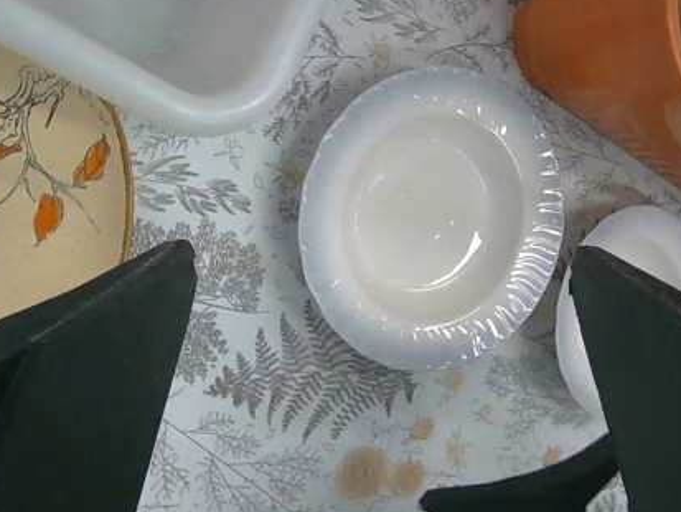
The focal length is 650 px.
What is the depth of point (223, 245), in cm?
41.7
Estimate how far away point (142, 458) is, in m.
0.121
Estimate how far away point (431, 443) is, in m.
0.499
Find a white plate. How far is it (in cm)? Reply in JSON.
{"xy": [431, 222], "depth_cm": 47.4}
